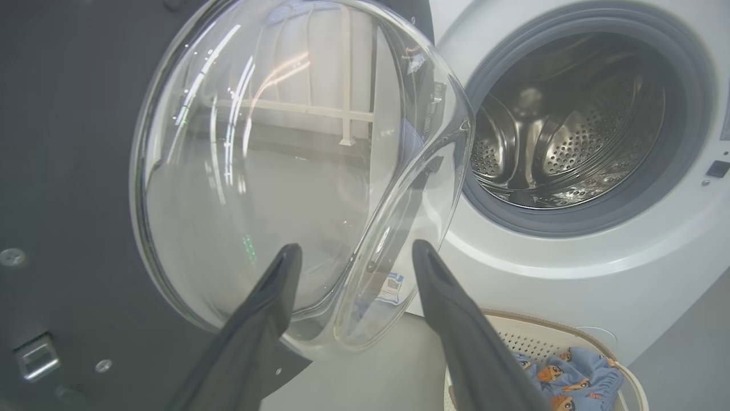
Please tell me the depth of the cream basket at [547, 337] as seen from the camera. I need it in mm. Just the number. 509
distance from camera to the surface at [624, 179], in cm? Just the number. 41.0
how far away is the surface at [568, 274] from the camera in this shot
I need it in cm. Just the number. 47.5
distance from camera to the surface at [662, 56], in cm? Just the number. 30.1
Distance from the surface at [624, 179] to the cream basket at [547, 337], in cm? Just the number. 30.6
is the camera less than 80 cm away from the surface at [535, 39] yes
